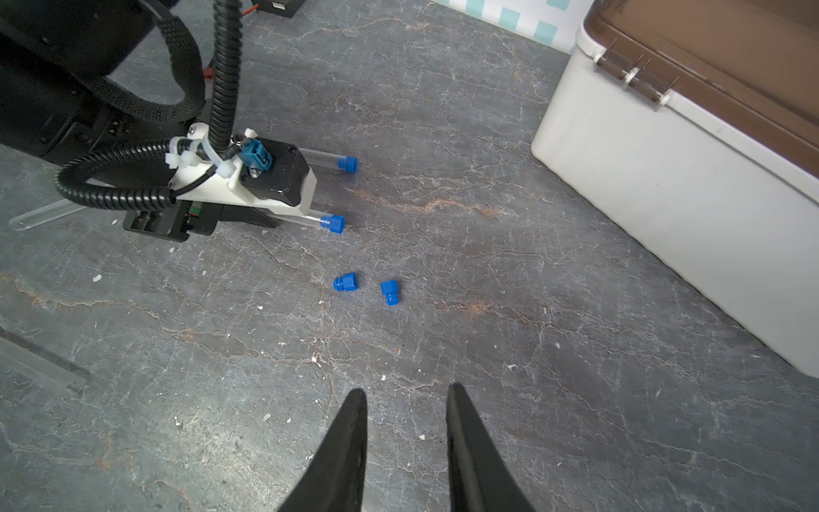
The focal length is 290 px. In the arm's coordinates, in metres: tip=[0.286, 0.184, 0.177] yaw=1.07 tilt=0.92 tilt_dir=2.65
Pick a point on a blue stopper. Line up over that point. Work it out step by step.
Blue stopper: at (390, 285)
Spot straight below the gripper: (405, 404)
Error right in the image ~ -0.015 m
Error up in the image ~ 0.094 m
Image right, in the arm's axes = (cos(yaw), sin(yaw)) = (cos(1.07), sin(1.07)) = (0.480, 0.877)
Image up, in the arm's axes = (-sin(yaw), cos(yaw)) = (-0.877, 0.480)
Move = error right * image right + error up * image up = -0.015 * (0.480, 0.877) + 0.094 * (-0.877, 0.480) = (-0.090, 0.032) m
New position = tip + move = (0.286, 0.184) + (-0.090, 0.032) = (0.196, 0.216) m
Distance to move = sqrt((-0.090)**2 + 0.032**2) = 0.096 m
Lined up already (within 0.02 m)? 0.096 >= 0.02, so no
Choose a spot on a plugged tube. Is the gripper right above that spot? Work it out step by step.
Plugged tube: at (331, 161)
Spot straight below the gripper: (405, 404)
Error right in the image ~ -0.088 m
Error up in the image ~ 0.231 m
Image right, in the arm's axes = (cos(yaw), sin(yaw)) = (cos(1.07), sin(1.07)) = (0.480, 0.877)
Image up, in the arm's axes = (-sin(yaw), cos(yaw)) = (-0.877, 0.480)
Move = error right * image right + error up * image up = -0.088 * (0.480, 0.877) + 0.231 * (-0.877, 0.480) = (-0.245, 0.034) m
New position = tip + move = (0.286, 0.184) + (-0.245, 0.034) = (0.041, 0.218) m
Distance to move = sqrt((-0.245)**2 + 0.034**2) = 0.247 m
Lined up (within 0.02 m)? 0.247 >= 0.02, so no
